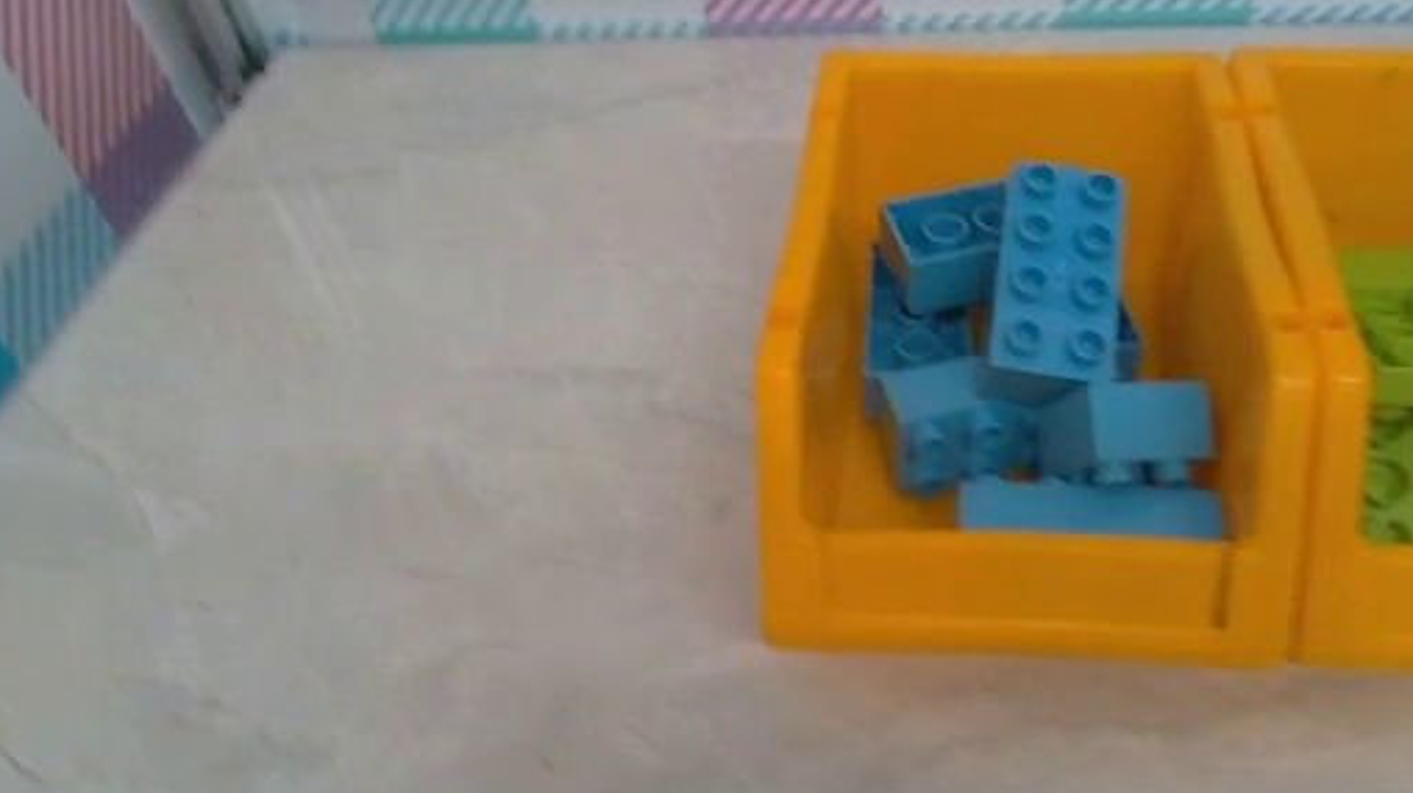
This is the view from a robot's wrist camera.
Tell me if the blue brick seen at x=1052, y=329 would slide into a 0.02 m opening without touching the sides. no
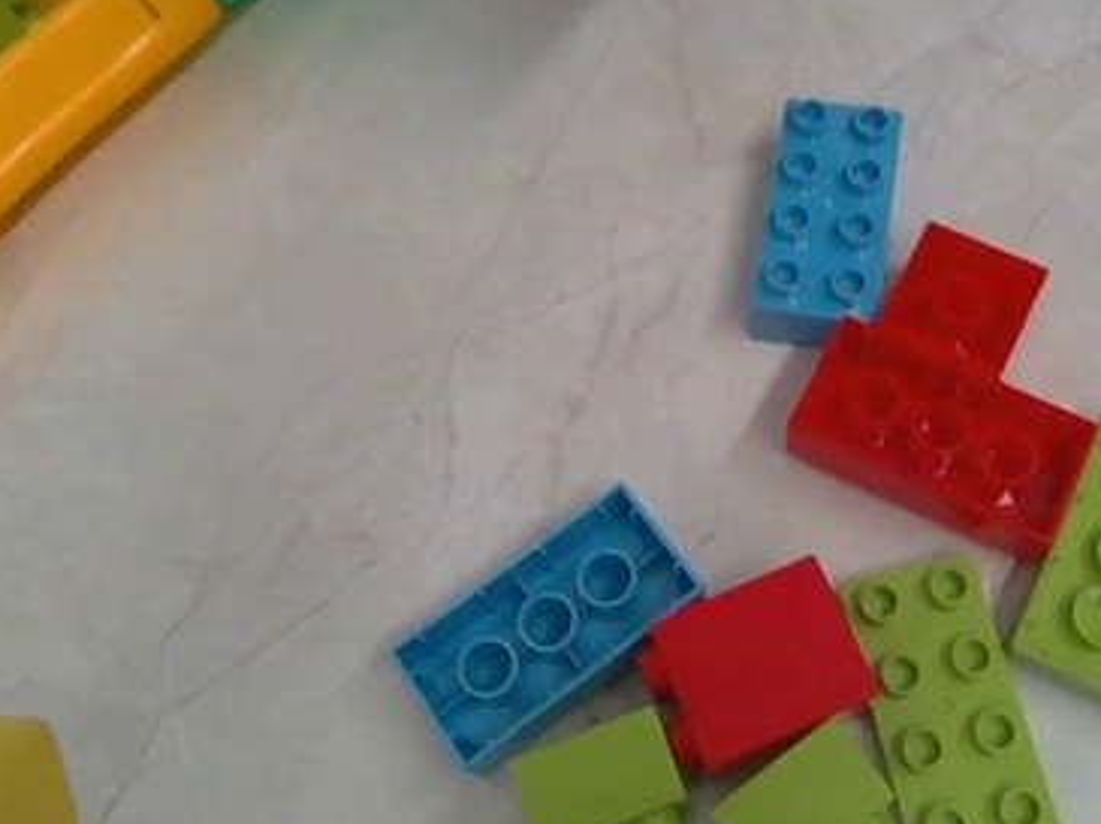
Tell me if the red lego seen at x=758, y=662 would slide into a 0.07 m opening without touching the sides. yes
